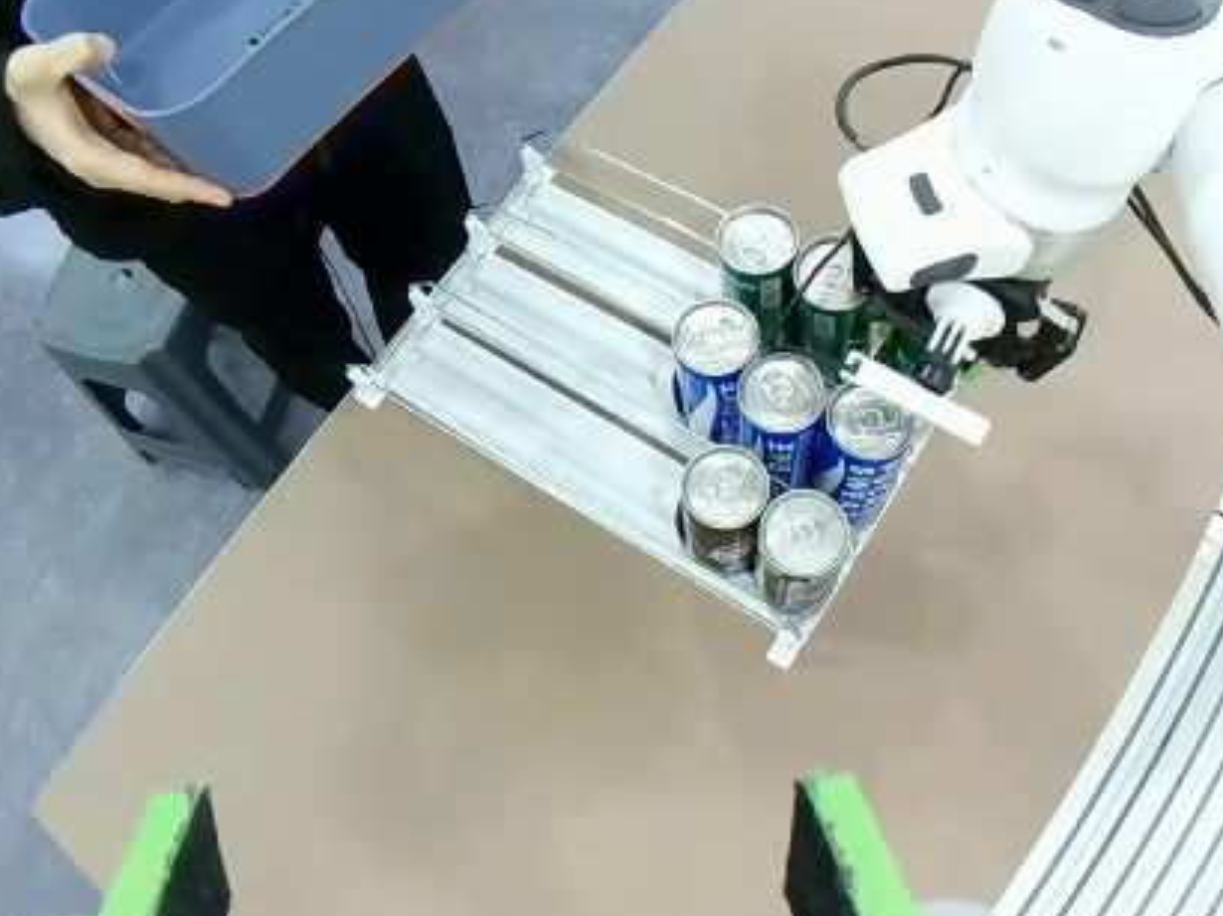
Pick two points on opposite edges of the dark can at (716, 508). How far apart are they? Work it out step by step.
Physical span ≈ 4.8 cm
Edge pixels: (680, 503), (763, 515)
Apparent span = √((763 − 680)² + (515 − 503)²) = 84 px
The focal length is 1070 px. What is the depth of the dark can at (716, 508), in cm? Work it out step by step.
Distance from the camera = focal length × physical span ÷ apparent span = 1070 × 4.8 ÷ 84 = 61.1 cm
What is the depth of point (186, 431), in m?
1.66
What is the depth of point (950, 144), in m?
0.44
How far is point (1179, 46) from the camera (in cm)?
30.3
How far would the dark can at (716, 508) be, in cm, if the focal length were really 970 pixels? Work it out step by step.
Distance from the camera = focal length × physical span ÷ apparent span = 970 × 4.8 ÷ 84 = 55.4 cm
